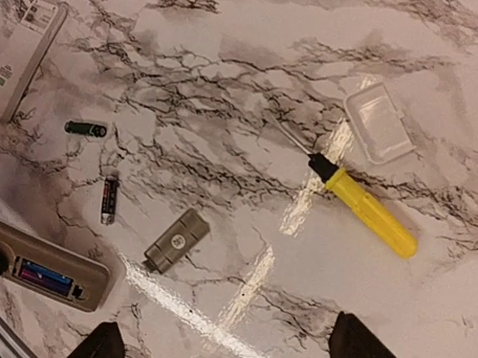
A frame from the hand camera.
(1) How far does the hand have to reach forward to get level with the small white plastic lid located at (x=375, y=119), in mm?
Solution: 173mm in the pointing direction.
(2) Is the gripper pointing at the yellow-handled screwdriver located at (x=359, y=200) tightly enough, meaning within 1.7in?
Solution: No
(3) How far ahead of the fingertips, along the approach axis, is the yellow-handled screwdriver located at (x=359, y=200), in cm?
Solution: About 13.2cm along the axis.
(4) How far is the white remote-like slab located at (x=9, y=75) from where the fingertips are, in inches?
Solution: 14.0in in a straight line.
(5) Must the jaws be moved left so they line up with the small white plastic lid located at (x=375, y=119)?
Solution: No
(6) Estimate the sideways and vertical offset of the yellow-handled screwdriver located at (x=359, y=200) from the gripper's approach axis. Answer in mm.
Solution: Go 92mm to the right and 42mm down.
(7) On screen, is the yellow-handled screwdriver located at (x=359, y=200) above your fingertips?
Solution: Yes.
